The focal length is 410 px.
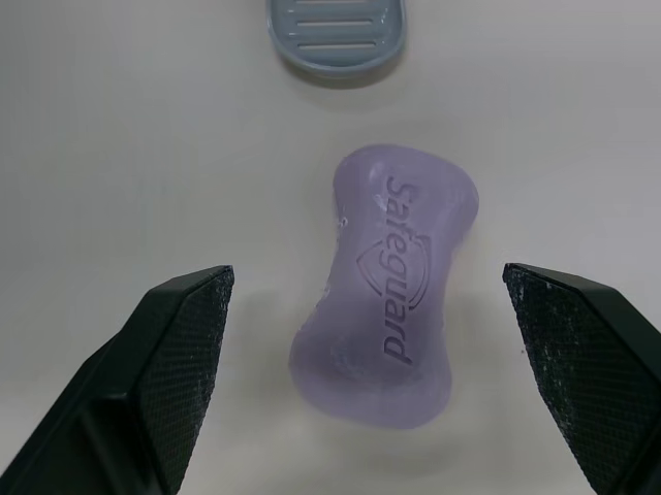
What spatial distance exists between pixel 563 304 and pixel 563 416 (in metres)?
0.022

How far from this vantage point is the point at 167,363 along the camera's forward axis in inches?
2.58

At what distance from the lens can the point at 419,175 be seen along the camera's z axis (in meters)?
0.125

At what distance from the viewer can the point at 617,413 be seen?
2.50 inches

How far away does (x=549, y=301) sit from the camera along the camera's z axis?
8.3 cm

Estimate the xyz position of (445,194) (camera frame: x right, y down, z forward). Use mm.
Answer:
(35, -17, 125)

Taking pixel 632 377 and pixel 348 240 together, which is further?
pixel 348 240

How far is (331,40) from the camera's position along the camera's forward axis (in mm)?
156

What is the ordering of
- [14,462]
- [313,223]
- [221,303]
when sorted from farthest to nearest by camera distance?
[313,223] > [221,303] > [14,462]

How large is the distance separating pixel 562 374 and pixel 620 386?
0.016 m

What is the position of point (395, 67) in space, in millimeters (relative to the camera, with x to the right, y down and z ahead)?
(26, -75, 167)

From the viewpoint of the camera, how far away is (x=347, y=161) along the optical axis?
0.131 meters

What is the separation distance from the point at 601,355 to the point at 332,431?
77 mm

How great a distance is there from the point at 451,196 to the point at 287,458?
0.300ft

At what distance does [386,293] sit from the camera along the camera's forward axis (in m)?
0.112

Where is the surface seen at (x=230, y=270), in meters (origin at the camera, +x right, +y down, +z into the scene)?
(-0.026, 0.006, 0.102)

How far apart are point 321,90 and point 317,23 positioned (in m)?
0.025

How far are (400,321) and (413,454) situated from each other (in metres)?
0.039

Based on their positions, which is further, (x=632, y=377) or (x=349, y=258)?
(x=349, y=258)

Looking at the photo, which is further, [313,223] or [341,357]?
[313,223]

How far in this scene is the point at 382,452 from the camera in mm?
115

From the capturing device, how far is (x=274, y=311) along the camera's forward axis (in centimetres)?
13.1

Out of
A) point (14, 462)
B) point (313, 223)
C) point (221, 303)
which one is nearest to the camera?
point (14, 462)
